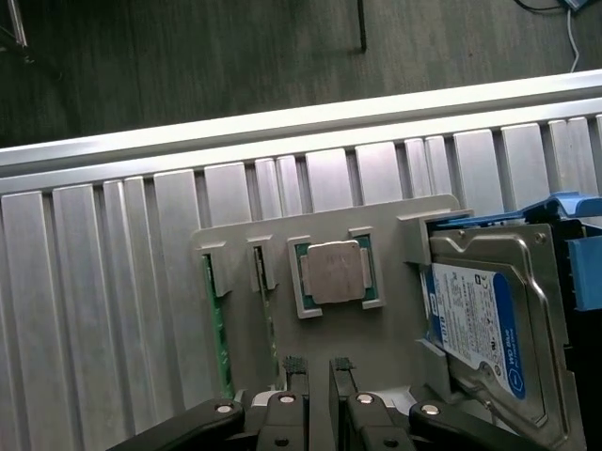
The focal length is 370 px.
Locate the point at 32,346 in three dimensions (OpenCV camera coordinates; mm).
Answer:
(-206, 90, 281)

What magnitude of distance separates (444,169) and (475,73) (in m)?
1.09

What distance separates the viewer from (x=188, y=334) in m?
0.28

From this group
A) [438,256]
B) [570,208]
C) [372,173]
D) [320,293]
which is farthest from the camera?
[372,173]

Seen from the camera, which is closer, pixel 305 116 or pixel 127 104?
pixel 305 116

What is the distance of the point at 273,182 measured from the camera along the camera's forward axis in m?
0.29

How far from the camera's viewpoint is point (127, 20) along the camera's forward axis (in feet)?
3.75

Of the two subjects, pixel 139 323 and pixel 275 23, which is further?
pixel 275 23

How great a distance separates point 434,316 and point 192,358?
182 millimetres

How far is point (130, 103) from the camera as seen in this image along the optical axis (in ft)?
3.69

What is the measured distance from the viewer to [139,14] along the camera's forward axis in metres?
1.15

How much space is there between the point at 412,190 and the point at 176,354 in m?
0.22

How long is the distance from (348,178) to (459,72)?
1.10 m

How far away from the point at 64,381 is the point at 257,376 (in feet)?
0.49

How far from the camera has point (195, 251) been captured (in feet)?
0.84

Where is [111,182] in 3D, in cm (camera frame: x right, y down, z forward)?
(-14.8, -3.7, 28.8)

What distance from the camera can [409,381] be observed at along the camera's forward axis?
0.28 metres

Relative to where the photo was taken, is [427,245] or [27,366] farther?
[27,366]

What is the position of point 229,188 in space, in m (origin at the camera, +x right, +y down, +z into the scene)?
(-0.055, -0.032, 0.289)

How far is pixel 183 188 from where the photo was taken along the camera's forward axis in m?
0.29

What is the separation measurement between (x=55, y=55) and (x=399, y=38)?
107.5 centimetres

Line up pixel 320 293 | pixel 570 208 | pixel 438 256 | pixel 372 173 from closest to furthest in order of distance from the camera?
pixel 570 208
pixel 438 256
pixel 320 293
pixel 372 173

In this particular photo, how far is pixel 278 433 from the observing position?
8.8cm
